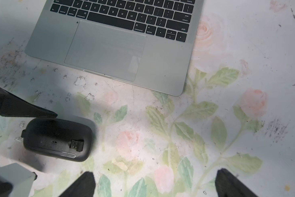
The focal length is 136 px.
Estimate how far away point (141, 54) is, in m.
0.252
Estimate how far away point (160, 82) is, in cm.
24.2
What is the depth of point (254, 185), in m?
0.210
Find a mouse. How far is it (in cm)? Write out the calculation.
Position in the image: (56, 137)
Opposite edges: (22, 131), (92, 145)
Size in the image = sqrt((92 - 22)^2 + (145 - 131)^2) = 71 px
True size ≈ 11.8 cm
Distance from the camera = focal length * true size / size in the image = 136 * 11.8 / 71 = 22.6 cm
